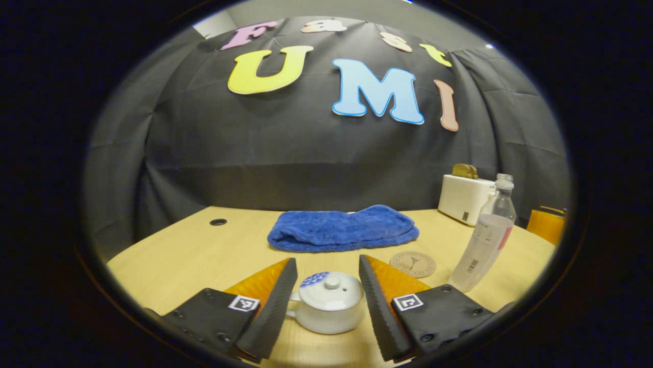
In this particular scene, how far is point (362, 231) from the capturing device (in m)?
0.369

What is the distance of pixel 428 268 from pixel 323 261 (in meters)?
0.208

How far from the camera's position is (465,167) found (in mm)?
410

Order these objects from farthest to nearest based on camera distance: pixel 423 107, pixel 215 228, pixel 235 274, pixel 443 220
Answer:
1. pixel 423 107
2. pixel 443 220
3. pixel 215 228
4. pixel 235 274

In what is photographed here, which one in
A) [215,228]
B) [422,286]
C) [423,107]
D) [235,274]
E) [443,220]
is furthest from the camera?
[423,107]

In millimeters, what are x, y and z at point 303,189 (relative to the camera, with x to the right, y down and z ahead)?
(-81, 7, 573)

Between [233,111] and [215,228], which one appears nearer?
[215,228]

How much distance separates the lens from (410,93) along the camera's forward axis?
1.694ft

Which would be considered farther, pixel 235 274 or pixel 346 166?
pixel 346 166

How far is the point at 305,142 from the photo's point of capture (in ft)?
1.762

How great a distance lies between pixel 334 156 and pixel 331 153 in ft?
0.044

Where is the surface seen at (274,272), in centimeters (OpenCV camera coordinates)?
(-4.1, 7.4, 10.8)

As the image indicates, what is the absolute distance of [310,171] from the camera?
56.1 cm

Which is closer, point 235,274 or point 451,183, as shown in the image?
point 235,274

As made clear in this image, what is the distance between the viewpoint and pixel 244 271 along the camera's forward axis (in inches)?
9.06

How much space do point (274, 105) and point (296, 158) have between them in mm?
244

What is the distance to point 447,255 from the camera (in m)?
0.258

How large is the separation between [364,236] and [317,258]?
12.0 centimetres

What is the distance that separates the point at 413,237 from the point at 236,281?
1.322ft

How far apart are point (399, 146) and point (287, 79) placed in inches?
20.23

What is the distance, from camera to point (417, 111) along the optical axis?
0.533m

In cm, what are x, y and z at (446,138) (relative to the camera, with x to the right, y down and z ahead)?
(54.6, -25.9, 56.6)

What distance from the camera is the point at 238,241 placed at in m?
0.337
